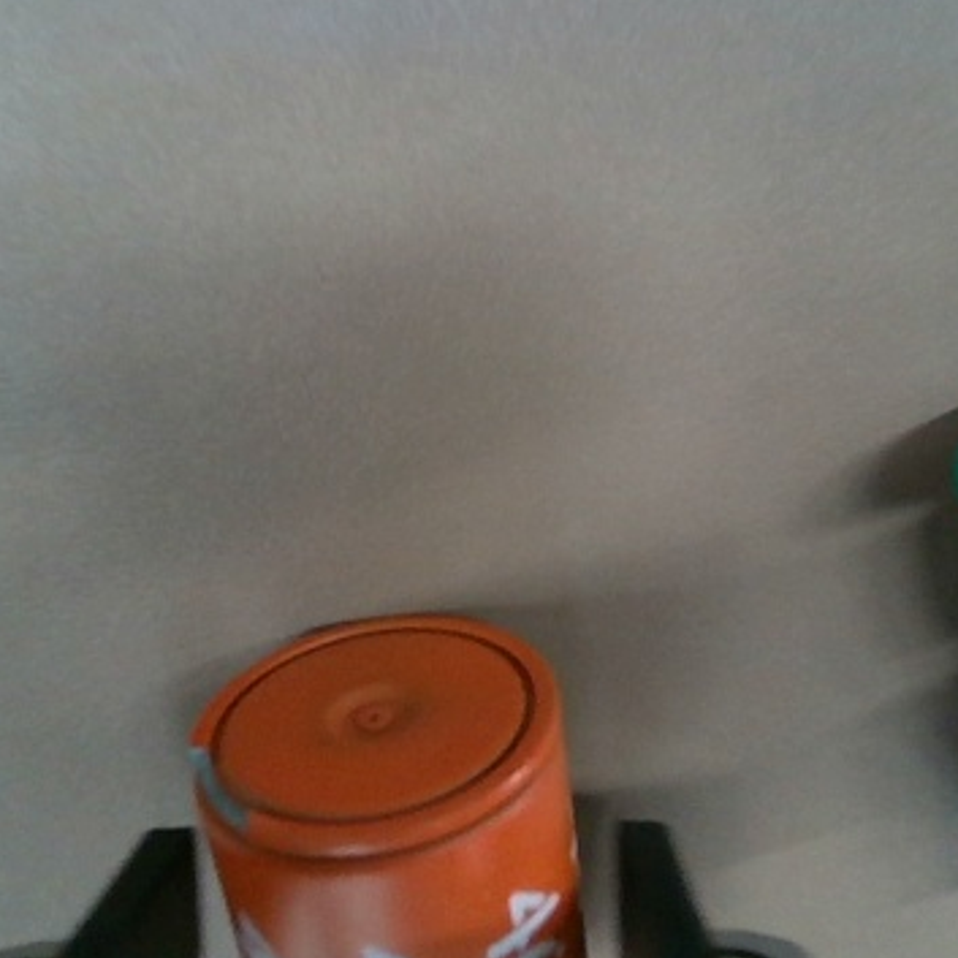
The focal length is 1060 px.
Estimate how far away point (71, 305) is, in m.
0.129
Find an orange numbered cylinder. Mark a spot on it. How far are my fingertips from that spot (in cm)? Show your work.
Where the fingertips would meet: at (409, 873), depth ≈ 16.4 cm
Orange numbered cylinder: at (378, 763), depth ≈ 12.1 cm
Ahead = object depth - fingertip depth = 12.1 - 16.4 = -4.3 cm
Right of the fingertips ≈ -0.1 cm
Down from the fingertips ≈ -2.9 cm
Straight-line distance = √(ahead² + right² + down²) = √((-4.3)² + (-0.1)² + (-2.9)²) = 5.2 cm
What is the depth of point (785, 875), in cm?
16.8
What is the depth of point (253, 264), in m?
0.127
